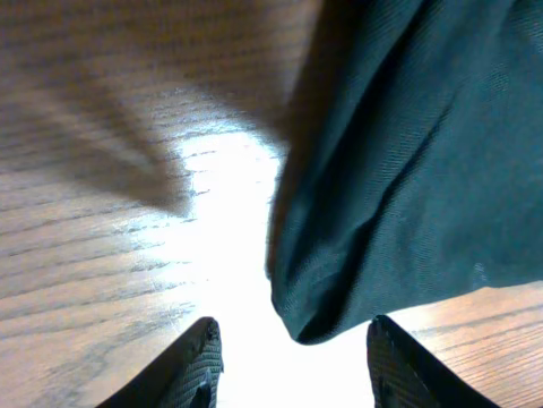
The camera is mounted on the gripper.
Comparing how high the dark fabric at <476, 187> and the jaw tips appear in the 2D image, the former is higher.
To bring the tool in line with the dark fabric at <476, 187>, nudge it right.
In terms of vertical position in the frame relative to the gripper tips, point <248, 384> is further down.
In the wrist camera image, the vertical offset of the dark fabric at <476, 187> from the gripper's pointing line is 2 centimeters up.
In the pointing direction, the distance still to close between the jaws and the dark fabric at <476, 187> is 5 centimeters.
